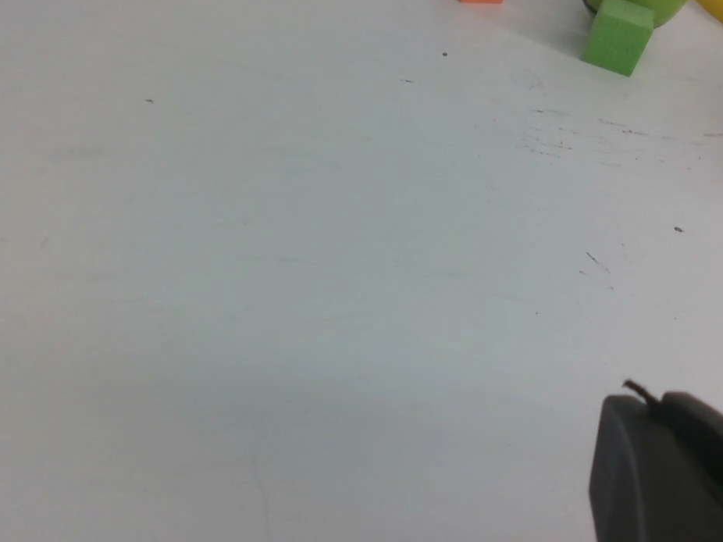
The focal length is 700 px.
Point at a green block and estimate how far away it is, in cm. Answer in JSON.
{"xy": [625, 19], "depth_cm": 45.0}
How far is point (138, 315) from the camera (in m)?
0.251
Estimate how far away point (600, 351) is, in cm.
28.6
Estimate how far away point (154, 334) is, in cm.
24.7
